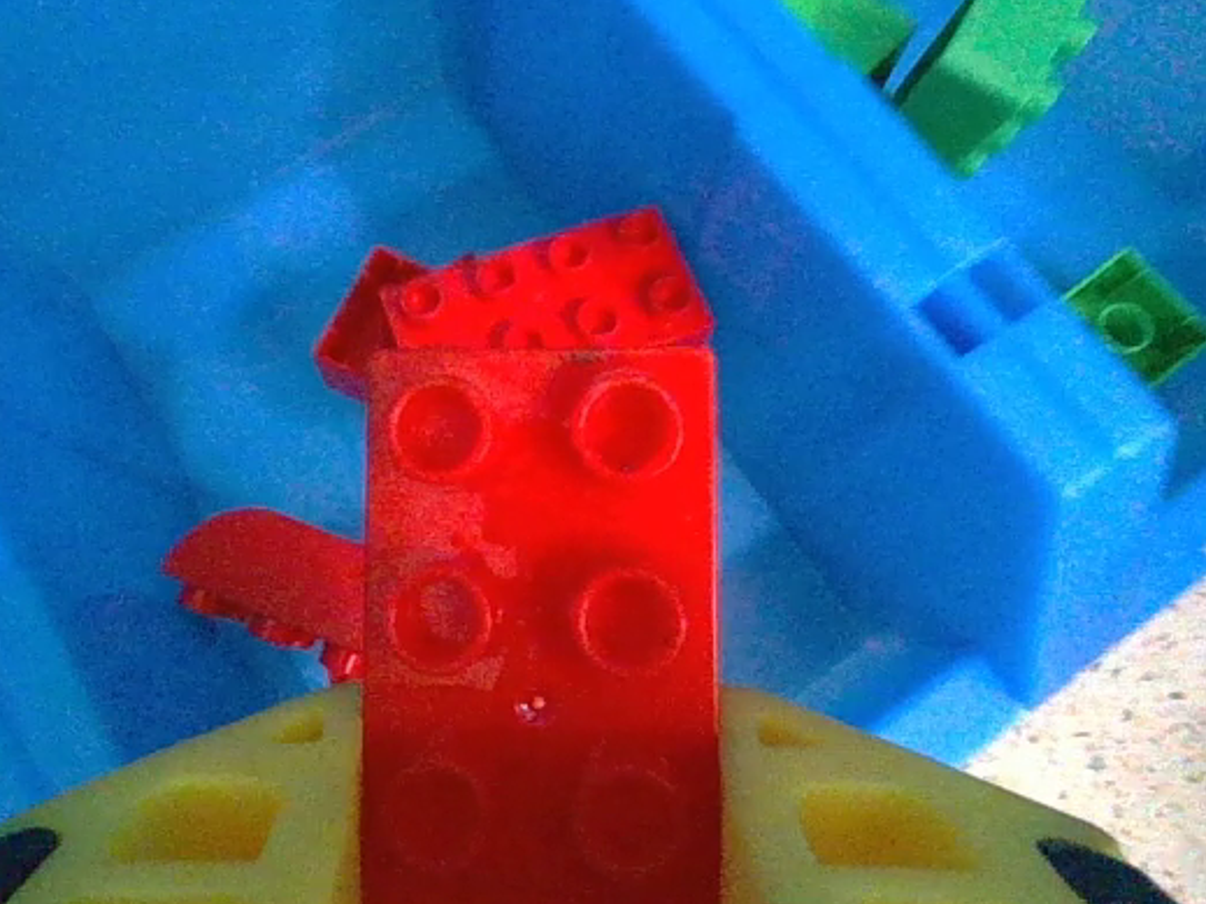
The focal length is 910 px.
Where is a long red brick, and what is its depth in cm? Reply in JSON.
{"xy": [540, 621], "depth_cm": 7.5}
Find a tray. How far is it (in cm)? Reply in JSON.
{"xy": [42, 156], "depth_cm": 21.4}
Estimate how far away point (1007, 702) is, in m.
0.174
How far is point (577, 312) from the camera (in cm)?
18.5
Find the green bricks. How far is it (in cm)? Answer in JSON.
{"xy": [993, 47], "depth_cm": 17.8}
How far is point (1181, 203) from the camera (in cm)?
25.7
